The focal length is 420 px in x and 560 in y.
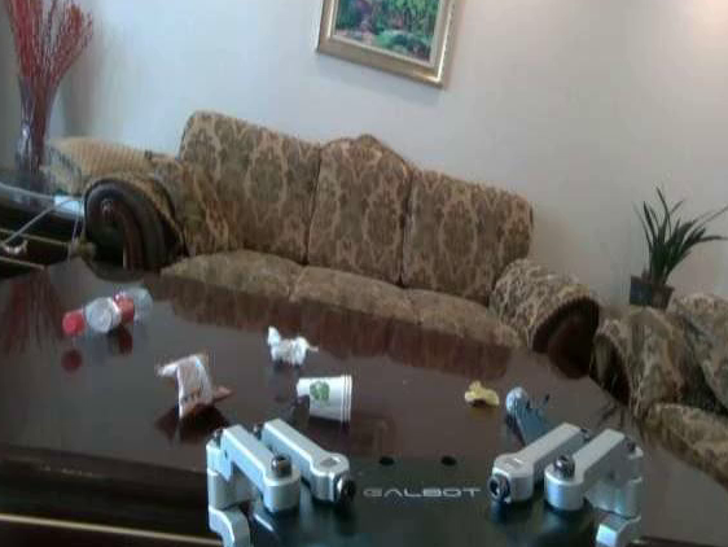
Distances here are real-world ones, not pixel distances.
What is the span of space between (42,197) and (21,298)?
125.5cm

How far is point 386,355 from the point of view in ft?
3.94

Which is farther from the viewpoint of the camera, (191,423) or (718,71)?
(718,71)

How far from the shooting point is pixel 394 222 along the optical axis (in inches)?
99.06

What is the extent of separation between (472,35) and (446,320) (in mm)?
1581

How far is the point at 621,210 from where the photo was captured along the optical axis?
2.91 metres

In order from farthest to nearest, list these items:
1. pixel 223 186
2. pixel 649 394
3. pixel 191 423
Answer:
pixel 223 186 → pixel 649 394 → pixel 191 423

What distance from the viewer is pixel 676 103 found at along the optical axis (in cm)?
283.4

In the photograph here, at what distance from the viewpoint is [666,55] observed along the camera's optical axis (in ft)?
9.16

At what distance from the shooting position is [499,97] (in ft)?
9.14

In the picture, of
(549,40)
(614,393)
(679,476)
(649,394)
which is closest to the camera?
(679,476)

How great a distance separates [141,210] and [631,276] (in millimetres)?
3124

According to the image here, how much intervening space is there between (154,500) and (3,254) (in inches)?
71.24

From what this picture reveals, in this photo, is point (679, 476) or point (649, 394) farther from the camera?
point (649, 394)

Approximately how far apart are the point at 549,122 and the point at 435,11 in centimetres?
96.0

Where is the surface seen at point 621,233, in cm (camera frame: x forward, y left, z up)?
(292.6, -185.6, 21.5)

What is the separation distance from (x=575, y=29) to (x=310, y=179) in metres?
1.95

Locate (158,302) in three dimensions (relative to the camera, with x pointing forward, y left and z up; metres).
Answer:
(1.202, 0.571, -0.060)

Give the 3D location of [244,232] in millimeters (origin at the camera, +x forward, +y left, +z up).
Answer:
(2407, 671, 174)

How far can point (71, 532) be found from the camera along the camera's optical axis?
667 millimetres

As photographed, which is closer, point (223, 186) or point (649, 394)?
point (649, 394)

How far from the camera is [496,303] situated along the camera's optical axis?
7.903 ft

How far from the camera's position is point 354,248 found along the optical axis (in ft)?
8.12
